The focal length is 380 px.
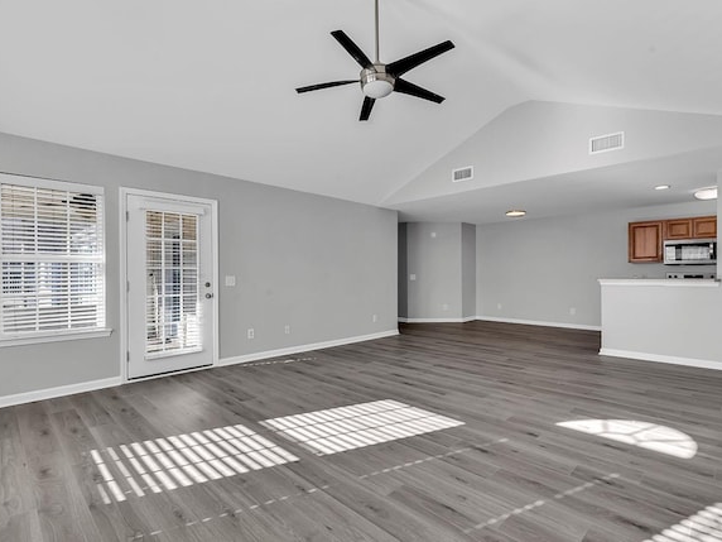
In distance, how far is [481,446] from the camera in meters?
2.65

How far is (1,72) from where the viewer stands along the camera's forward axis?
307 cm

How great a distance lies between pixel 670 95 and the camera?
3475 mm

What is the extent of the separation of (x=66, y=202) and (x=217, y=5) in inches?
102

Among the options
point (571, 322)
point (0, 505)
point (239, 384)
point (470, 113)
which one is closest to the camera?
point (0, 505)

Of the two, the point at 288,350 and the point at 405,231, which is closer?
the point at 288,350

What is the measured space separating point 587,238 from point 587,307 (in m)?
1.50

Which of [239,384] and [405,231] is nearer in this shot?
[239,384]

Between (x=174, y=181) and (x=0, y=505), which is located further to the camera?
(x=174, y=181)

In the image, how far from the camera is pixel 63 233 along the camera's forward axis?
3943 mm

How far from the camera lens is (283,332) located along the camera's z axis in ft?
18.9

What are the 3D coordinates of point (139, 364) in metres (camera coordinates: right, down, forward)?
(-2.57, 1.08, 4.42)

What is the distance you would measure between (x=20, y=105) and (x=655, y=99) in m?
5.90

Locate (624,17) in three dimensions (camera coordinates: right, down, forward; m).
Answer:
(1.71, -1.65, 2.45)

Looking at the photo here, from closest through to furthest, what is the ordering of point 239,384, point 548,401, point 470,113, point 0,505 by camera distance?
point 0,505, point 548,401, point 239,384, point 470,113

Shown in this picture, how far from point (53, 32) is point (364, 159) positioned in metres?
3.52

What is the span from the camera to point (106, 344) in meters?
4.19

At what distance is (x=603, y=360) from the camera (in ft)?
17.0

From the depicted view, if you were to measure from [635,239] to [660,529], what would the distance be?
6.99 meters

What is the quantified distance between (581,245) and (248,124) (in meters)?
7.33

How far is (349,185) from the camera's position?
6065 millimetres

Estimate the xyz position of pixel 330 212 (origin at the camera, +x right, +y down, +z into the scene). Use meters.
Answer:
(-0.52, -0.97, 6.36)

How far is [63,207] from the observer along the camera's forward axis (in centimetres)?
395
